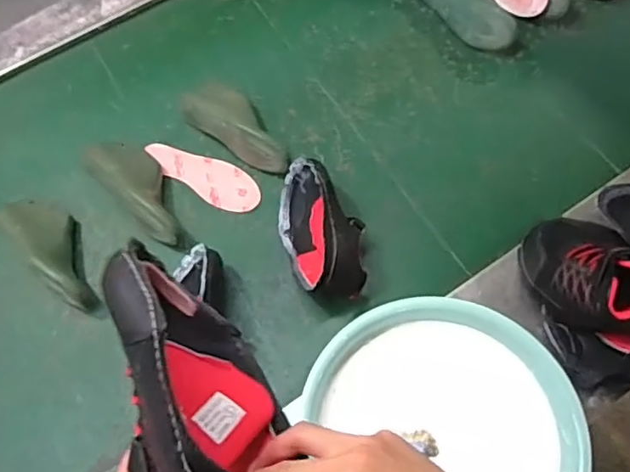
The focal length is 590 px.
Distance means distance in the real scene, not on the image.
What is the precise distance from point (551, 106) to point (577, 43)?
5.76 inches

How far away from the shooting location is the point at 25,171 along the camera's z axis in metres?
0.960

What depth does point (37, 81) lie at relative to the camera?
3.450 ft

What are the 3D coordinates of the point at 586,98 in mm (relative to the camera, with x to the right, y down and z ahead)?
(468, -239, 1028)

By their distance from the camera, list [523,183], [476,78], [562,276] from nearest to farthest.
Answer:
[562,276]
[523,183]
[476,78]

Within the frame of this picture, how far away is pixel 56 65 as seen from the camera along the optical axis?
41.91 inches

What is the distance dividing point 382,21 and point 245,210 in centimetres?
43.9

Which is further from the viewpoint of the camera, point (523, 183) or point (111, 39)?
point (111, 39)

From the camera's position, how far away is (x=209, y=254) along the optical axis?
852 mm

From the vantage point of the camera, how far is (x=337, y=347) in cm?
69.3

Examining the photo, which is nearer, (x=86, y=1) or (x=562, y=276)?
(x=562, y=276)

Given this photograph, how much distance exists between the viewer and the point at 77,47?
1.084 metres

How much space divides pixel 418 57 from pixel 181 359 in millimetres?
793

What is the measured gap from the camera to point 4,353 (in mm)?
845

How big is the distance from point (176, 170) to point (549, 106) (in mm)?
632

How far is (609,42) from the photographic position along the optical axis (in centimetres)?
103.6

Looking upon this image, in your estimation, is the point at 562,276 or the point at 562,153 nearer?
the point at 562,276

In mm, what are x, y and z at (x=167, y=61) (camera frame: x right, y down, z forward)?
(-266, -316, 1067)

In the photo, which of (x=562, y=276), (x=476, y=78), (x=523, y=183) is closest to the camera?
(x=562, y=276)

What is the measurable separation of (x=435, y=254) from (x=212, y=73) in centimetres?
50.9

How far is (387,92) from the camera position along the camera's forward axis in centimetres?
101.4

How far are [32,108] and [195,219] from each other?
371mm

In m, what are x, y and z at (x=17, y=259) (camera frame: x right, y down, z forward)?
(-0.451, 0.035, 0.891)
